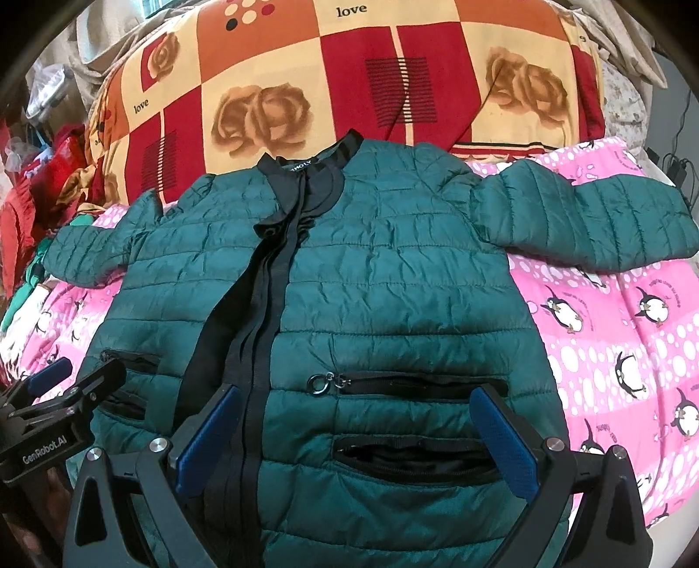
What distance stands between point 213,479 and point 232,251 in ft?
0.71

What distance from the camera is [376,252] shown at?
0.24 m

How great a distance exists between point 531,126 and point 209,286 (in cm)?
56.1

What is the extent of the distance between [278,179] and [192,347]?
26.7 cm

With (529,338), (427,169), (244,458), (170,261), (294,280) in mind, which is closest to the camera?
(244,458)

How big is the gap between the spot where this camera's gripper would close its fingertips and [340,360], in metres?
0.05

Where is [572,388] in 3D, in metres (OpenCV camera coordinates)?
(0.183, 0.065, 0.161)

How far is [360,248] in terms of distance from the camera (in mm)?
242

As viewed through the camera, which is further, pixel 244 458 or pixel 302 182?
pixel 302 182

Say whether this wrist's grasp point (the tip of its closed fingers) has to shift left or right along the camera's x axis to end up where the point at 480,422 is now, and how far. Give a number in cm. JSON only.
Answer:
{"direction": "right", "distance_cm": 5.2}

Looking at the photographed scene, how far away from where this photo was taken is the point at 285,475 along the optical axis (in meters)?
0.14

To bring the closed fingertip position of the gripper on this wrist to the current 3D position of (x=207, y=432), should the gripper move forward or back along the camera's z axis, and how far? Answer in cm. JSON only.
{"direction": "back", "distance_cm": 5.4}

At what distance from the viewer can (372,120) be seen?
36.5 cm

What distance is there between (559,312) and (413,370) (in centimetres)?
17.3

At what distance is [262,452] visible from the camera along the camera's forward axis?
14.4 centimetres

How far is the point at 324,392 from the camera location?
163 millimetres

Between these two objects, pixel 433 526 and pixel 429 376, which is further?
pixel 429 376

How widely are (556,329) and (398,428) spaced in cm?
17.4

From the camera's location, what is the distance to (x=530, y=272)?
241 mm

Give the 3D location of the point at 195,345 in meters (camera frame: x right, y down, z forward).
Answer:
(-0.115, 0.027, 0.174)

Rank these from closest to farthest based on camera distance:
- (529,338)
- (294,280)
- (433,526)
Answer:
(433,526) → (529,338) → (294,280)

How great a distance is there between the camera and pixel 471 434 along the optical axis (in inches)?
5.42

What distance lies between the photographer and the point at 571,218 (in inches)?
8.90

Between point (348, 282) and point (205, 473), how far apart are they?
0.568 feet

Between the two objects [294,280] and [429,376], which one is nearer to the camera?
[429,376]

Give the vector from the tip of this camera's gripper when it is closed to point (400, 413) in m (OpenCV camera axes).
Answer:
(0.028, 0.026, 0.022)

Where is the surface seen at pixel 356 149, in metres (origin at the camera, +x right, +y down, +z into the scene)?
(0.007, -0.241, 0.355)
